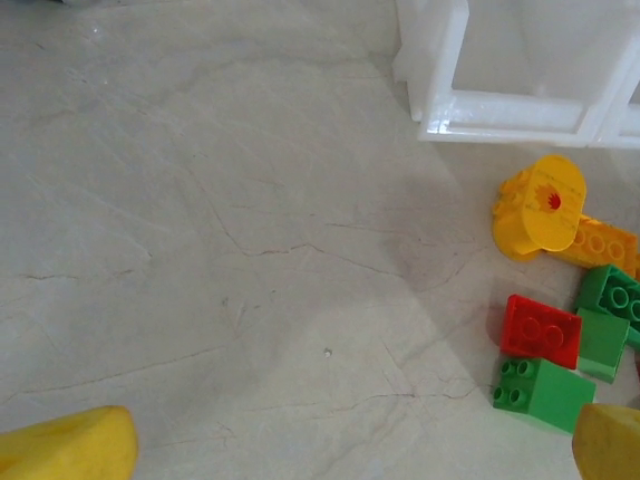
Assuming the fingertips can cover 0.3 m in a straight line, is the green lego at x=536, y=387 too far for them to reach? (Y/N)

N

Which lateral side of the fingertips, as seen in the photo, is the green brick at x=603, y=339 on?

right

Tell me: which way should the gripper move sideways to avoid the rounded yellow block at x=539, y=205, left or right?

left

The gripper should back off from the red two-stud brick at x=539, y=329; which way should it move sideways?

left

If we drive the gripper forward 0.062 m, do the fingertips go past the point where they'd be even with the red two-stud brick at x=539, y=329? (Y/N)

N

